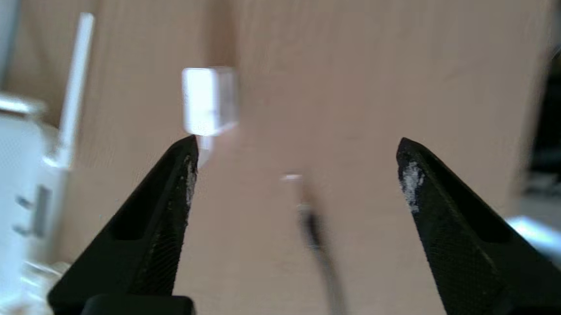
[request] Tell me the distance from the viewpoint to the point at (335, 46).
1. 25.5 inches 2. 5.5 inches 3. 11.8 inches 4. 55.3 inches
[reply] 3
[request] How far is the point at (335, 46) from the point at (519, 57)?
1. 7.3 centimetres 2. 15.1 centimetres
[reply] 2
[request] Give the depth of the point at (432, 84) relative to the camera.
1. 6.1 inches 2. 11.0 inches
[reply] 2
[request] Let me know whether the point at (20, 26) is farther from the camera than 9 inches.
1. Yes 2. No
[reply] 1
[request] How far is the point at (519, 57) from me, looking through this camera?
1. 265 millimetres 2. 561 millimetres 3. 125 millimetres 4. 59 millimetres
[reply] 1
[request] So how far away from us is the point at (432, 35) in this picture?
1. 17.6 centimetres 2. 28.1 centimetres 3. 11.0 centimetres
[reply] 2
